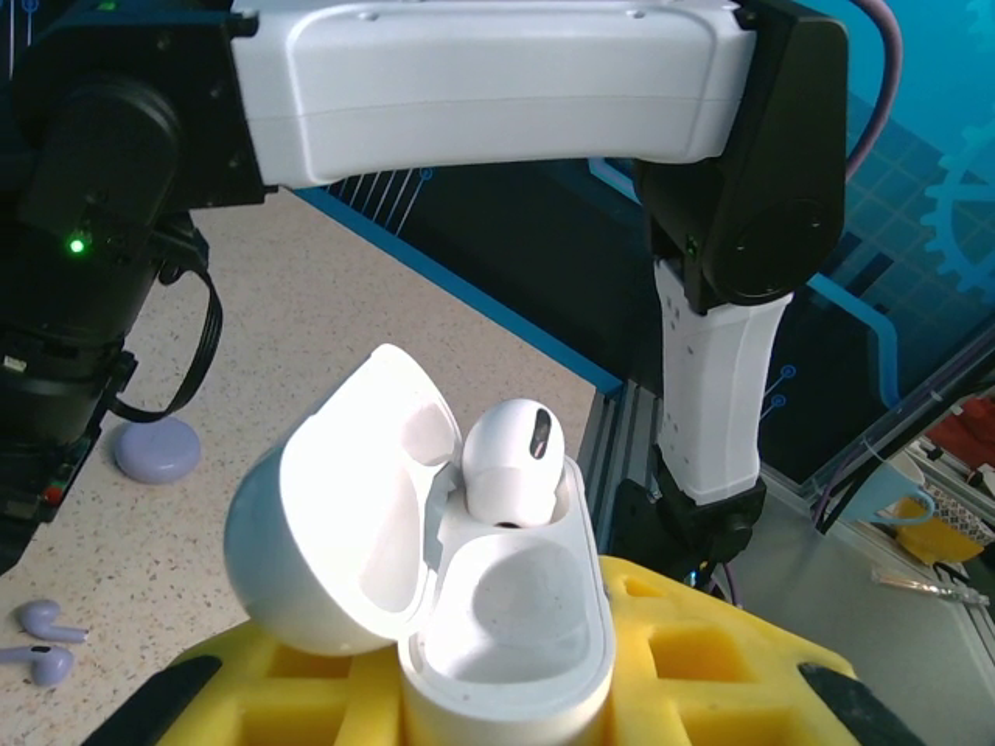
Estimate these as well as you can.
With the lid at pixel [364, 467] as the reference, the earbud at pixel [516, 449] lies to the right in the picture.
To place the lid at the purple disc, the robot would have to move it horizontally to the left in the image.
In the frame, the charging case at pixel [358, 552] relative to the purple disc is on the right.
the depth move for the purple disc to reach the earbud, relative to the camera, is closer
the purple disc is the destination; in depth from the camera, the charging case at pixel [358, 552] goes farther
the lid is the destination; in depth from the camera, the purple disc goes closer
